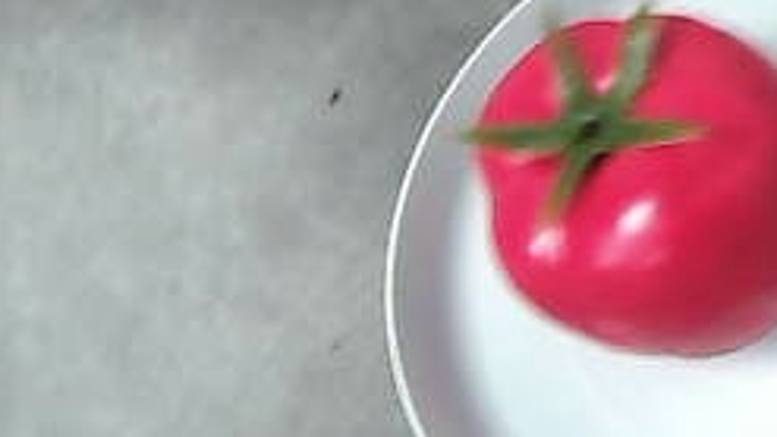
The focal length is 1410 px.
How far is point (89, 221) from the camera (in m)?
0.43
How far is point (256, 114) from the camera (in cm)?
41.9
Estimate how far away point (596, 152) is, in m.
0.30
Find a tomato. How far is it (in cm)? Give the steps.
Pixel: (665, 183)
Edge pixels: (621, 19), (702, 352)
Span in pixels = √((702 − 621)² + (352 − 19)²) = 343 px
True span ≈ 7.5 cm
Depth = focal length × true span ÷ span in pixels = 1410 × 7.5 ÷ 343 = 30.8 cm
